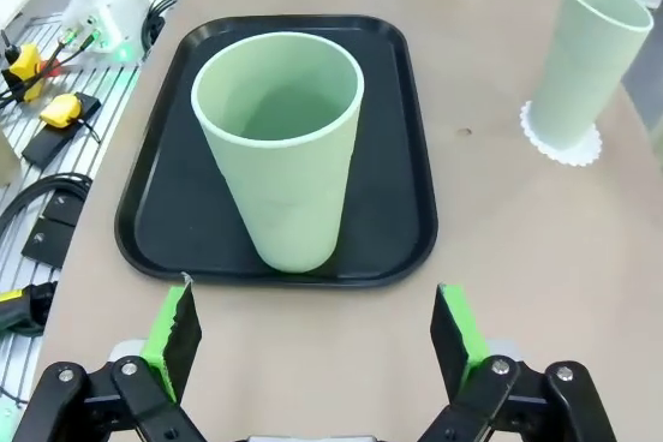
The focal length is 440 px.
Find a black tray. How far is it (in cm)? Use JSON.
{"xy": [178, 220], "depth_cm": 35.2}
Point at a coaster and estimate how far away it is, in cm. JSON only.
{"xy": [586, 153], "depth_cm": 37.3}
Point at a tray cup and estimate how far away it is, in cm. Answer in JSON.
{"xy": [276, 96], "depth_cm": 26.8}
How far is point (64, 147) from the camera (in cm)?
61.5
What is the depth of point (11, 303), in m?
0.41
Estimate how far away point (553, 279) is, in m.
0.30
